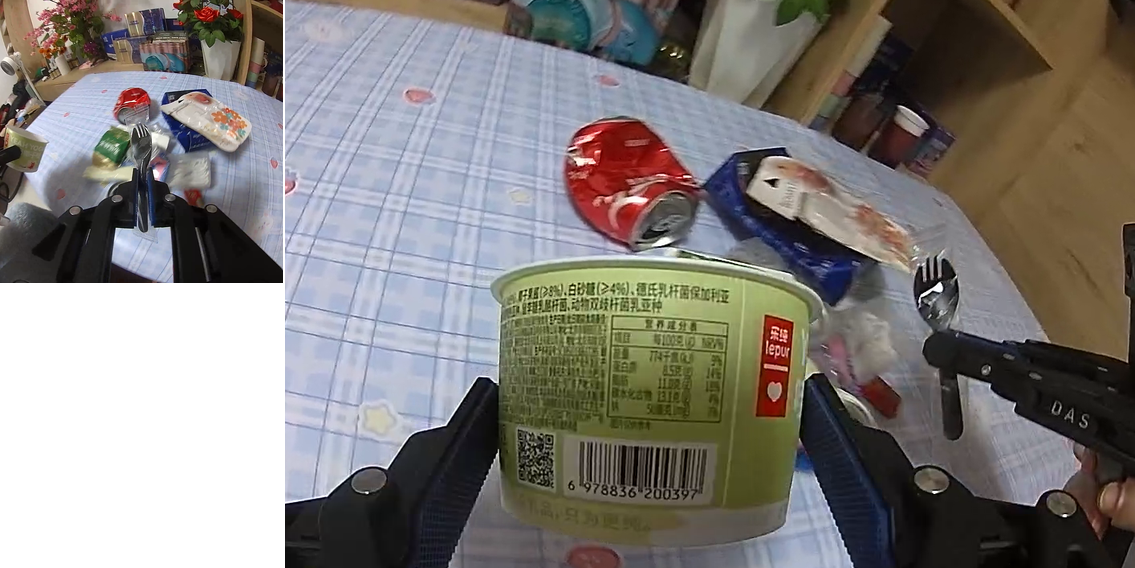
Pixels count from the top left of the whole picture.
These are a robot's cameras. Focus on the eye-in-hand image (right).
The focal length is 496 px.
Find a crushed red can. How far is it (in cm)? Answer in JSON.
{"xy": [631, 191], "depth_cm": 31.9}
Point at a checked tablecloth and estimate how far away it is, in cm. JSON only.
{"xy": [290, 198], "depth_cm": 25.4}
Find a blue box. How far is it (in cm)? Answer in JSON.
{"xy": [779, 231], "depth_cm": 37.0}
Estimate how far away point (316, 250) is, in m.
0.240
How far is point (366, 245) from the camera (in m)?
0.259
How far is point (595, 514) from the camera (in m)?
0.079
